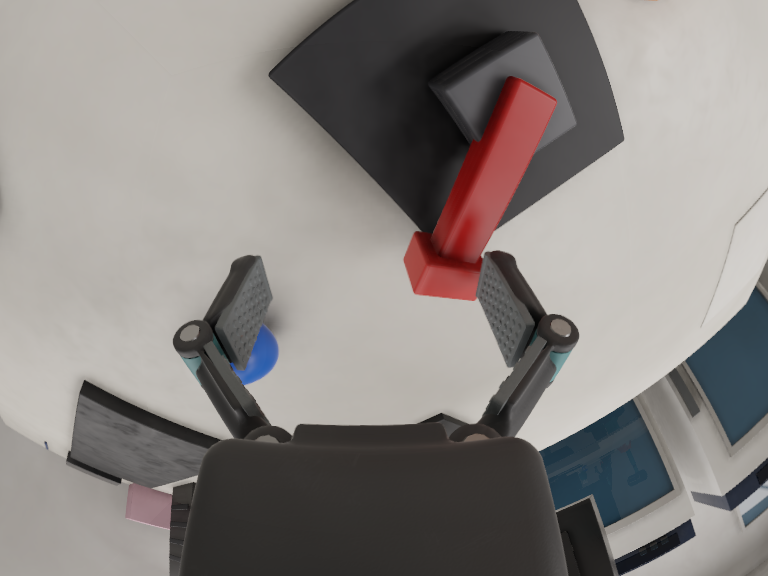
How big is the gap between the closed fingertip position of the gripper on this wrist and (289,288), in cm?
9.6

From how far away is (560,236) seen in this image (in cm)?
21.4

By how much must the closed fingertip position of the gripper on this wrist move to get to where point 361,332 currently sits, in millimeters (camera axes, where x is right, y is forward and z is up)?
(-14, 117, -42)

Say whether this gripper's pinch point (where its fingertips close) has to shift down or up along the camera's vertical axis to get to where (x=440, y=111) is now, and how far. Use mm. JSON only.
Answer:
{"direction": "up", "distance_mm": 73}

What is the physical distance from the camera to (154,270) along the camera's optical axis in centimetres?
17.9

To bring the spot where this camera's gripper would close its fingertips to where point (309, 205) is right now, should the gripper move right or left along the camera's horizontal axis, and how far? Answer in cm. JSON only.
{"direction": "left", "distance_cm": 3.8}

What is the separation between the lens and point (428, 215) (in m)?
0.164

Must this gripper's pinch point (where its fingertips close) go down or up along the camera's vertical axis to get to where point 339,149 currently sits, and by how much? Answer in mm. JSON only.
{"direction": "up", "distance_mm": 65}

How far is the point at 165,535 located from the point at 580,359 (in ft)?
4.770

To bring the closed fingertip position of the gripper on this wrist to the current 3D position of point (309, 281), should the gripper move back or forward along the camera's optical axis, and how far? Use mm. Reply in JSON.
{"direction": "forward", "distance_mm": 72}

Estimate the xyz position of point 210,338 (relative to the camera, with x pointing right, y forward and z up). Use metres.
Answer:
(-0.057, 0.092, -0.017)

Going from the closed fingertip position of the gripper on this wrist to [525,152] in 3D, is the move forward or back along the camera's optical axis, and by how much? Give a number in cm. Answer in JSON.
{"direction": "back", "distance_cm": 2.6}

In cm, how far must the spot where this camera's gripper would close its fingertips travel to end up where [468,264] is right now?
4.5

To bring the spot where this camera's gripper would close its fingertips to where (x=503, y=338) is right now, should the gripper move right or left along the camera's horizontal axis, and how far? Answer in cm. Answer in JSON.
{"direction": "right", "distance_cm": 5.0}

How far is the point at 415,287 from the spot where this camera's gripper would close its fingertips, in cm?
2.2

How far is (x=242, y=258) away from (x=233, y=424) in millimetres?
73

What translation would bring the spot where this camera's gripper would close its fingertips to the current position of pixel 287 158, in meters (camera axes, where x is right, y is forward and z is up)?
(-0.046, 0.013, 0.061)

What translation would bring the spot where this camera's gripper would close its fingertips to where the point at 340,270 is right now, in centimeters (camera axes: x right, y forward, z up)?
(-2.4, 7.0, 0.5)

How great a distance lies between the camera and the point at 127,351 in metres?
0.230

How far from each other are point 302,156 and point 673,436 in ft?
6.745
